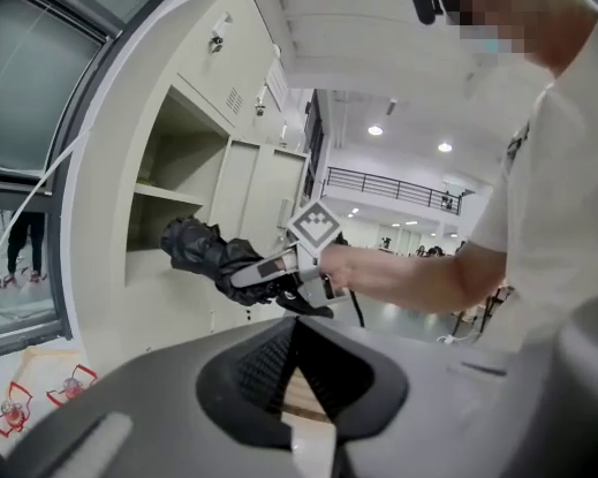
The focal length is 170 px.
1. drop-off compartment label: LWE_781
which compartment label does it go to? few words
Compartment LWE_781
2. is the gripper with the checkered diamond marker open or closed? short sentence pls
It's closed around the black item.
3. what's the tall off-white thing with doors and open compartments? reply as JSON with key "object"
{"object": "locker cabinet"}
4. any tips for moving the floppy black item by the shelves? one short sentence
Grip it firmly around its gathered middle and keep loose folds from snagging on the shelf edge.
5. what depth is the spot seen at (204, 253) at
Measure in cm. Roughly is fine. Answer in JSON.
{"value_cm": 26}
